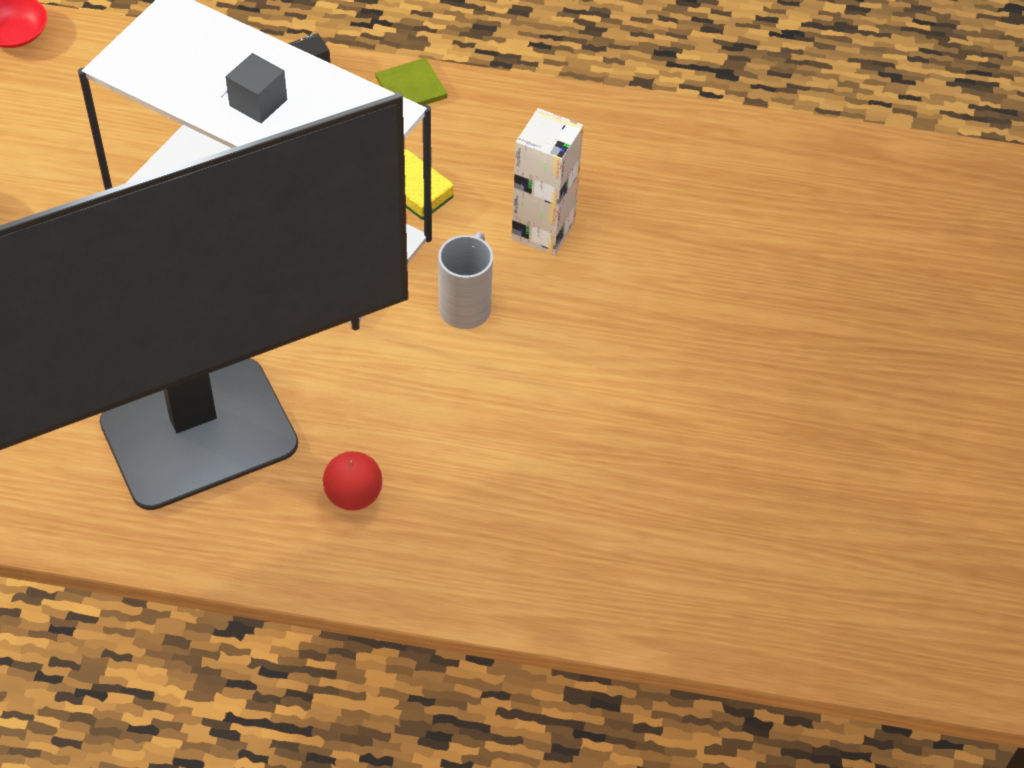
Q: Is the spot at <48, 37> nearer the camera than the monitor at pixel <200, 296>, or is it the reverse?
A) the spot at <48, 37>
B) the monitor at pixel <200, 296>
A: B)
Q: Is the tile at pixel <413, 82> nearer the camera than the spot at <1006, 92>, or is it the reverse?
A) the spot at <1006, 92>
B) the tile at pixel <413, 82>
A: B)
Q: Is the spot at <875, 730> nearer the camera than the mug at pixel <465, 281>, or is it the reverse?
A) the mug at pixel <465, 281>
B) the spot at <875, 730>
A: A)
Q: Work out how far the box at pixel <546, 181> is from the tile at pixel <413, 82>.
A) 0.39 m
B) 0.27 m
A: A)
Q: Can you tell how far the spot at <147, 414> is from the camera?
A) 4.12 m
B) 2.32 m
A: B)
